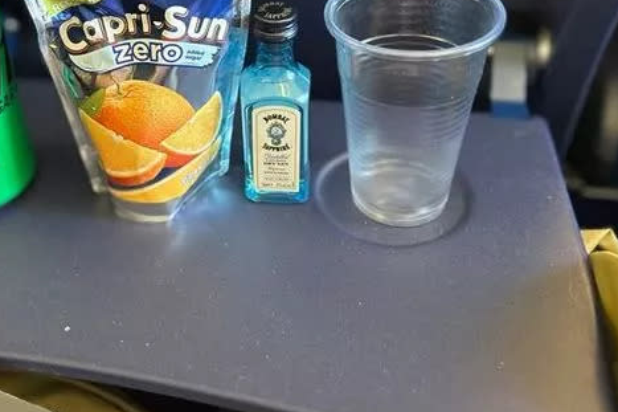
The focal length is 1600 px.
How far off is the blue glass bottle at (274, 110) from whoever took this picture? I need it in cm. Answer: In this image, the depth of the blue glass bottle at (274, 110) is roughly 72.3 cm.
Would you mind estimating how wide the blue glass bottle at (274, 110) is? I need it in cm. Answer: The breadth of the blue glass bottle at (274, 110) is about 3.1 cm.
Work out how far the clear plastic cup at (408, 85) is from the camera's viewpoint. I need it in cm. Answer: The distance from the camera to the clear plastic cup at (408, 85) is 72.1 cm.
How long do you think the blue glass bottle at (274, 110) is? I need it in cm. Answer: Measured along its longest side, the blue glass bottle at (274, 110) is about 9.1 cm.
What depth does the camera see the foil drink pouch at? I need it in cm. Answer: The foil drink pouch appears at a camera distance of 69.9 cm.
